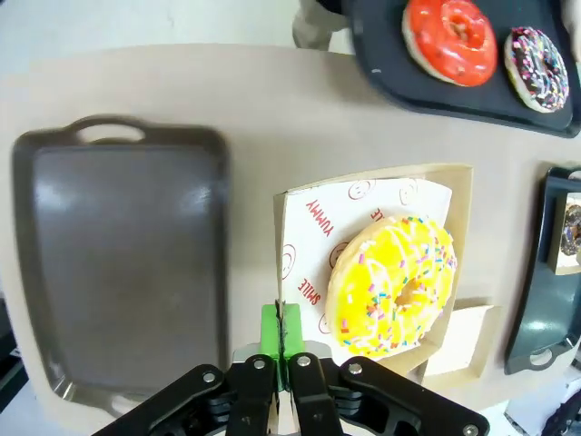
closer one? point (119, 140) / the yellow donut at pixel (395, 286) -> yellow donut at pixel (395, 286)
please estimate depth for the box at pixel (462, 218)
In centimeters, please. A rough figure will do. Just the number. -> 19
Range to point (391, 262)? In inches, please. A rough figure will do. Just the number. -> 6
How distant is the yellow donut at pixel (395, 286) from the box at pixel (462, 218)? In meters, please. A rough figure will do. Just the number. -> 0.07
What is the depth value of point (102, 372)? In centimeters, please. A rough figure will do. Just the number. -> 39
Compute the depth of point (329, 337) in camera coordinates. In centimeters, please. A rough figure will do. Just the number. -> 17
